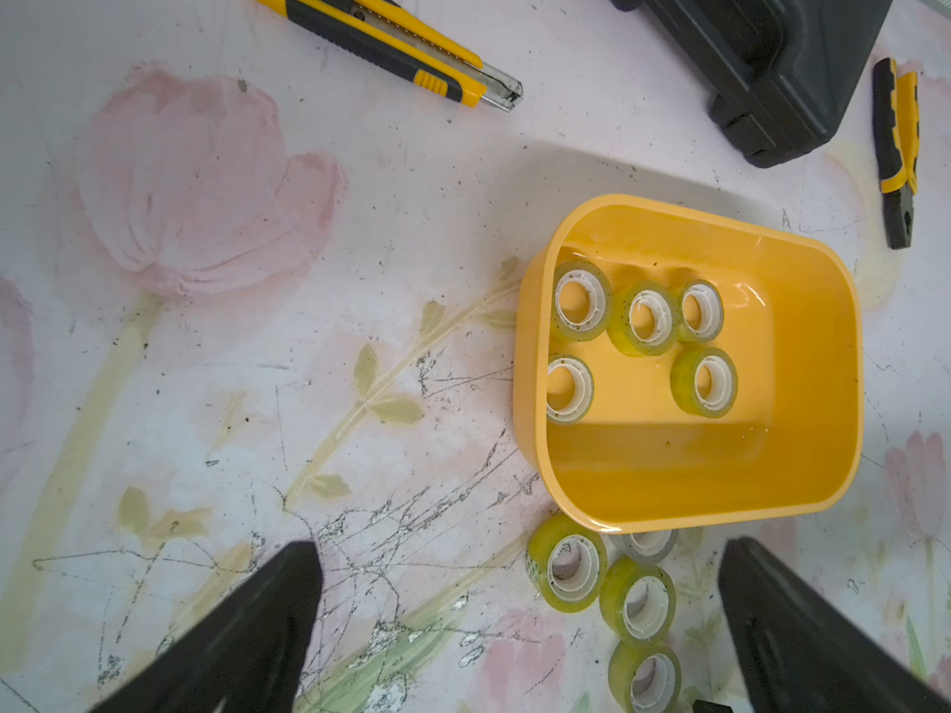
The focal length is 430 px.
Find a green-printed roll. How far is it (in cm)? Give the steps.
Location: (708, 405)
Edge pixels: (670, 382), (738, 382)
Span in pixels = 738 - 670 = 68 px
Real span ≈ 4.9 cm
Distance from the camera = focal length × real span / span in pixels = 430 × 4.9 / 68 = 31.0 cm
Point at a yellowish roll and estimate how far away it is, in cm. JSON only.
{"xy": [573, 273], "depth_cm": 26.7}
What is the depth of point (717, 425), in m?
0.320
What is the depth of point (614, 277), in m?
0.292
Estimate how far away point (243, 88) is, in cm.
21.9
